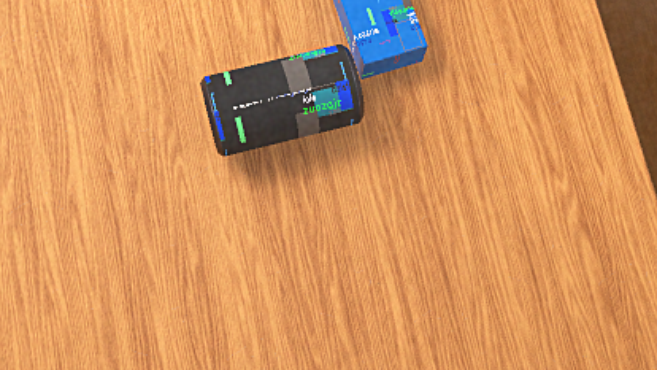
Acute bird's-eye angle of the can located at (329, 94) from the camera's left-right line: 15 deg
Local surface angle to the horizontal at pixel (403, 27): 0 deg
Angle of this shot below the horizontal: 75 deg
